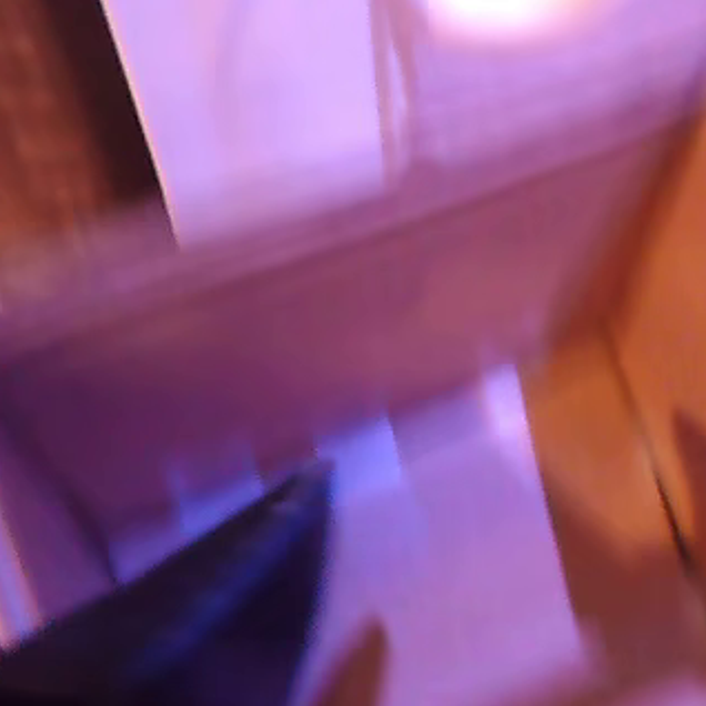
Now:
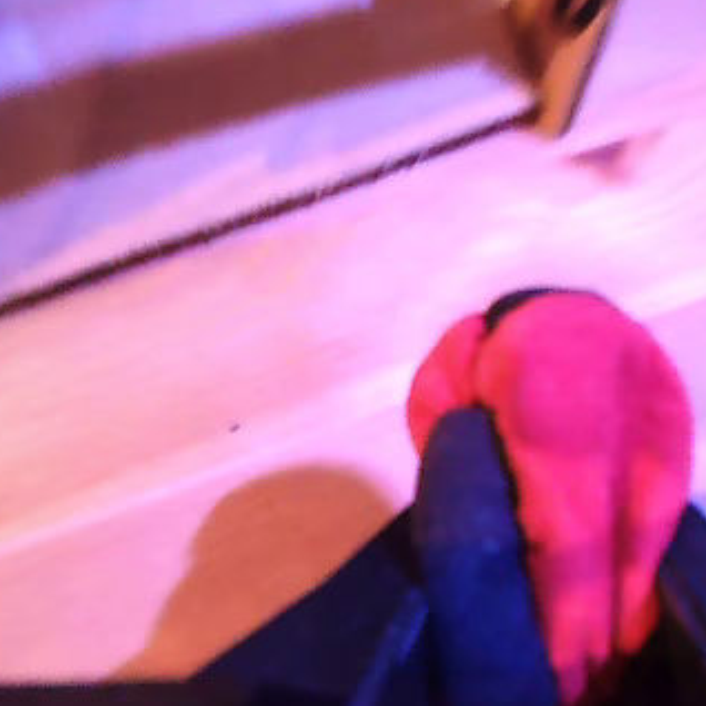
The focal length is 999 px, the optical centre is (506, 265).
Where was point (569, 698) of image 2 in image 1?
moved
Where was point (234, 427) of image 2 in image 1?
out of view
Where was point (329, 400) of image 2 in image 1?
out of view
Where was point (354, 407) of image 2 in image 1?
out of view
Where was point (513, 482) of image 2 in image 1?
moved
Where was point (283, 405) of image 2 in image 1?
out of view
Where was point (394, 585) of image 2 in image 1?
on the gripper
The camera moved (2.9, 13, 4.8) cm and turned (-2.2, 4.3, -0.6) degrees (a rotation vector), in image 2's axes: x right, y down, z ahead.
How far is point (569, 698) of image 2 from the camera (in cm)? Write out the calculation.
Same point in image 1: it moved, so can't triangulate
Estimated depth ≈ 8.5 cm
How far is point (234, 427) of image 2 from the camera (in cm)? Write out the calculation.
Same point in image 1: out of view, so can't triangulate
Estimated depth ≈ 21.2 cm
